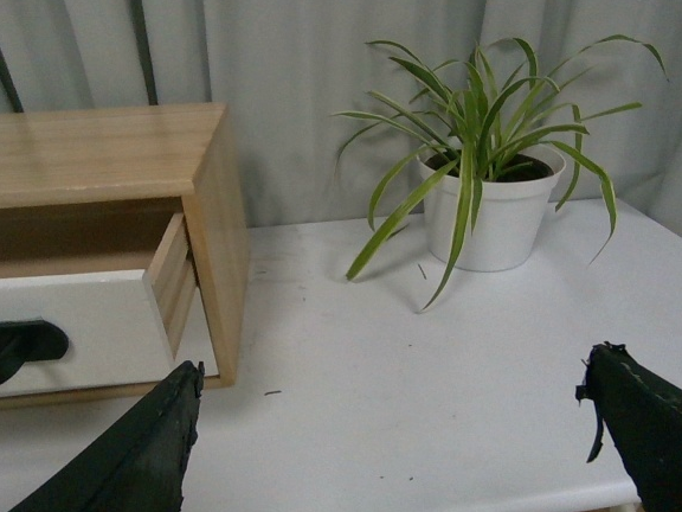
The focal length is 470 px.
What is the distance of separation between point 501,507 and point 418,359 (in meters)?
0.161

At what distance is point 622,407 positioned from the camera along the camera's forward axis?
0.292 feet

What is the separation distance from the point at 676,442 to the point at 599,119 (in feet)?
2.370

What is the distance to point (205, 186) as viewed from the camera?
38.5cm

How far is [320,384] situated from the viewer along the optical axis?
17.81 inches

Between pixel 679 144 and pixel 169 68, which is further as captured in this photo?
pixel 679 144

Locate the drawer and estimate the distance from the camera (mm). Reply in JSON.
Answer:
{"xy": [74, 322], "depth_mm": 264}

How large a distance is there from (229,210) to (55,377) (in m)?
0.255

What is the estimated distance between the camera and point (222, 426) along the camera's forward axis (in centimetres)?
41.1

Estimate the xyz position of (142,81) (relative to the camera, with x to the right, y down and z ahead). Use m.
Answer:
(-0.247, -0.218, 0.582)

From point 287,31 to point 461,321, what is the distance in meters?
0.408

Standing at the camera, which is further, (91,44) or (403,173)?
(403,173)

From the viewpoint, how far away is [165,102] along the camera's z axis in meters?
0.597

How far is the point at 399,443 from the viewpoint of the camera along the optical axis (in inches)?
15.48

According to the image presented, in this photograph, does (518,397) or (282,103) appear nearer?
(518,397)

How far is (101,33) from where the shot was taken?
1.783 feet

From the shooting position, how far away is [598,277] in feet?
1.962

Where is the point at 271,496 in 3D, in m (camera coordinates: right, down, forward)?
(-0.053, 0.183, 0.356)
